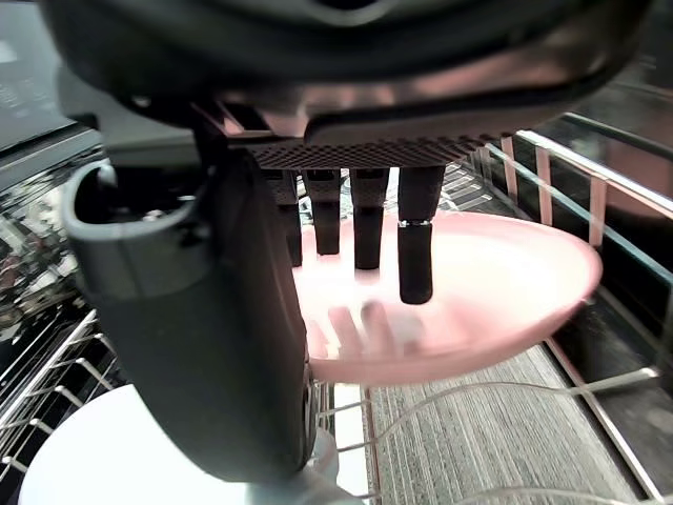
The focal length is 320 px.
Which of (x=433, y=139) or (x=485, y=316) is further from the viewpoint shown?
(x=485, y=316)

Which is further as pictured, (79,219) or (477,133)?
(477,133)

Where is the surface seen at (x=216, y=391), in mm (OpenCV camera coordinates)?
(-22, 23, 55)

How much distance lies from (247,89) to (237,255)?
0.025 meters

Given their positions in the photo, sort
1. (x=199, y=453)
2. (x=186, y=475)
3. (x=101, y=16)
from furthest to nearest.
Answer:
(x=186, y=475) → (x=199, y=453) → (x=101, y=16)

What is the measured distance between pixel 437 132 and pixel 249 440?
7.1 centimetres

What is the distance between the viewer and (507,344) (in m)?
0.103

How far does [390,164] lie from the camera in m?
0.088

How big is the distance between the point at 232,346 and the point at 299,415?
30 mm

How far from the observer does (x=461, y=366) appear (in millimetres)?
102

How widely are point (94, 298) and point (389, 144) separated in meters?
0.061

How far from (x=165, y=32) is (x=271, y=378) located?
5.6 cm

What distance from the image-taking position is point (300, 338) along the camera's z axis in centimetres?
7.6

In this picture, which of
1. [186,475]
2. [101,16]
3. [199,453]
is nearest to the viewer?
[101,16]

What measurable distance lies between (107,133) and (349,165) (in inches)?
2.26

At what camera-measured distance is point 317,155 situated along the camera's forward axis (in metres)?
0.078

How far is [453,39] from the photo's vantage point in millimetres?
41

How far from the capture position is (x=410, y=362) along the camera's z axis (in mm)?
103

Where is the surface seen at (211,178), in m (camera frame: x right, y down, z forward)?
(-0.020, -0.012, 0.048)

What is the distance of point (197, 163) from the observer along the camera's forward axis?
0.047 meters

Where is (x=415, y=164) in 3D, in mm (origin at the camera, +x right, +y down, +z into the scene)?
(20, -25, 87)

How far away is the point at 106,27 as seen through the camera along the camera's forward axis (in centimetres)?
3.9

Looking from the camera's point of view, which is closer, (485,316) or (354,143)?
(354,143)
